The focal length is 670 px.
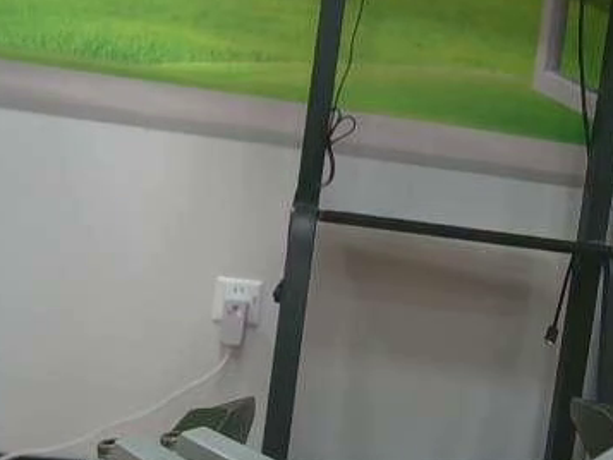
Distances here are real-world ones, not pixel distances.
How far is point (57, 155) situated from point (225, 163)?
0.30m

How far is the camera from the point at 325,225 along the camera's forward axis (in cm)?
128.2

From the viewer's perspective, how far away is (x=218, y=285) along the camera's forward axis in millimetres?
1280

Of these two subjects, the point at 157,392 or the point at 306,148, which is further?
the point at 157,392

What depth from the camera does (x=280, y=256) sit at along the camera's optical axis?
4.197 ft

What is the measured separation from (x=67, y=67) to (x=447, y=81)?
69.1 cm

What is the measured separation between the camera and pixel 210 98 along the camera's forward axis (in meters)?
1.26

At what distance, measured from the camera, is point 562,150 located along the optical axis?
1.29 metres

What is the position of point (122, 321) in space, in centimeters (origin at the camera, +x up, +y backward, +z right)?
(-17.2, -128.0, -33.6)

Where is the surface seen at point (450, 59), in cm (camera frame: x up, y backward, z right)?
(32.7, -127.6, 27.8)

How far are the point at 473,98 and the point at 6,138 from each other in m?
0.86

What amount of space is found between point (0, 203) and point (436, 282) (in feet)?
2.67

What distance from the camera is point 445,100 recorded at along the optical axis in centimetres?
128.0

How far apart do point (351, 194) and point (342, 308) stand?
0.719 feet

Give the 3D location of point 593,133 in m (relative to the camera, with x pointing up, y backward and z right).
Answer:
(0.177, -1.177, 0.521)

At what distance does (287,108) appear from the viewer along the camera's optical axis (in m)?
1.27

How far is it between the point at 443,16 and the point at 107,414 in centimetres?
98.4

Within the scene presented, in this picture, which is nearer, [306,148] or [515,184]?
[306,148]

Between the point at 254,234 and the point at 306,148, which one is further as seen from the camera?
the point at 254,234

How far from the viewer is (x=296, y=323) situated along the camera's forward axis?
3.343 ft

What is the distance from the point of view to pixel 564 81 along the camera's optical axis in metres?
1.28
